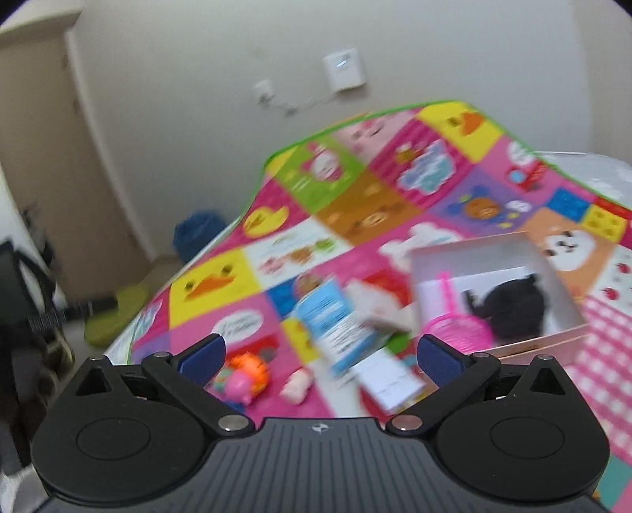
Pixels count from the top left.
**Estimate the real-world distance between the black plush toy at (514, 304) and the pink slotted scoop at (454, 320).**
9.1 centimeters

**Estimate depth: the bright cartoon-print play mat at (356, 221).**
67.1 centimeters

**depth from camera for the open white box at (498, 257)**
39.4 centimeters

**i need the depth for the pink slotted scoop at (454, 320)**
35.4 centimeters

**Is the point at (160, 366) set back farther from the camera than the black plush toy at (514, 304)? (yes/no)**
no

